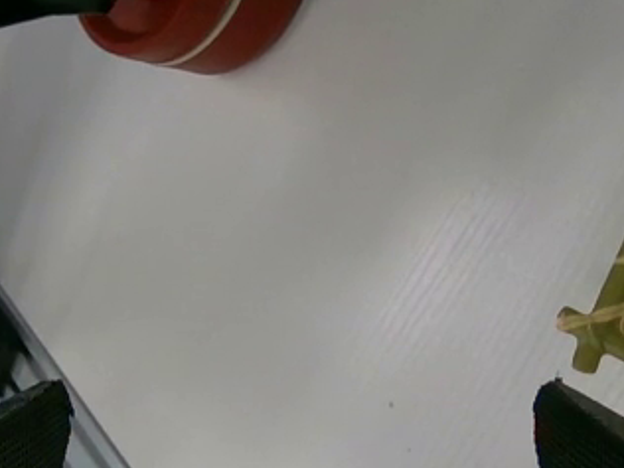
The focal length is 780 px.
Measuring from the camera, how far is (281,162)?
0.390 metres

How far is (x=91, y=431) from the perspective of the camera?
19.05 inches

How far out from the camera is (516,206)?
1.005ft

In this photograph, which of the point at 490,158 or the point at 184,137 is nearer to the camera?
the point at 490,158

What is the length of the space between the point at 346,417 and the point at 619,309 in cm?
14.6

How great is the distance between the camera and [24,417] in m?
0.127

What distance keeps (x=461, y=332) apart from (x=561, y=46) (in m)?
0.119

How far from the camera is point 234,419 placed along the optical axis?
1.324 feet

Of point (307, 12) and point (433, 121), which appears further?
point (307, 12)

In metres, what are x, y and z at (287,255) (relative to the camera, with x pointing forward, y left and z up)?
(0.385, 0.012, -0.011)

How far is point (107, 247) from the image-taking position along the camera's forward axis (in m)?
0.485

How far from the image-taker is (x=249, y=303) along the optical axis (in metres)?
0.400

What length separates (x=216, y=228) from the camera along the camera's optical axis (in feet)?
1.377

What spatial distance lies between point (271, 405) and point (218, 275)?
3.03 inches

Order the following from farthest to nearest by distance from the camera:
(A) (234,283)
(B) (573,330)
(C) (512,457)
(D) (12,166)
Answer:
(D) (12,166) > (A) (234,283) > (C) (512,457) > (B) (573,330)

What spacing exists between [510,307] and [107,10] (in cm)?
22.2

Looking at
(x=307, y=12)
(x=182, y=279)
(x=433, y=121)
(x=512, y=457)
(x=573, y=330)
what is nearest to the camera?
(x=573, y=330)

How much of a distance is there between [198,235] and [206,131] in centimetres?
5.7

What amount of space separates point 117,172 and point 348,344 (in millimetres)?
204

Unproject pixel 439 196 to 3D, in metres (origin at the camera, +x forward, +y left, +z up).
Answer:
(0.329, -0.054, 0.015)

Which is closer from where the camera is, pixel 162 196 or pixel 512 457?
pixel 512 457

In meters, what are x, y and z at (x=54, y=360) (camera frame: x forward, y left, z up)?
(0.519, 0.174, -0.086)

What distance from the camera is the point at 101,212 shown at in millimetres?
490
